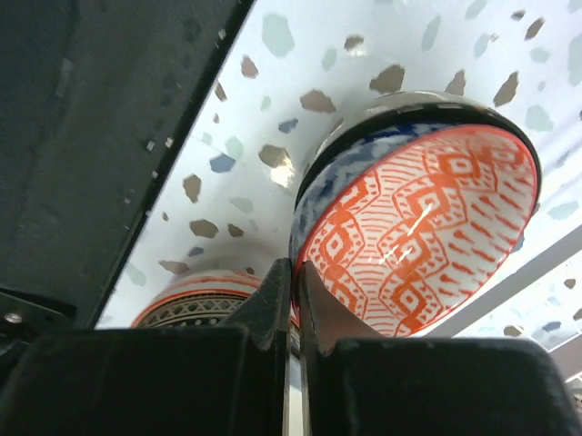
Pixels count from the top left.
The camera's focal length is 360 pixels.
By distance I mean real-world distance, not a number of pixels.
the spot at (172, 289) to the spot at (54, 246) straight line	9.8 centimetres
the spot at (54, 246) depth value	23.8 centimetres
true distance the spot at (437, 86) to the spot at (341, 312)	16.3 centimetres
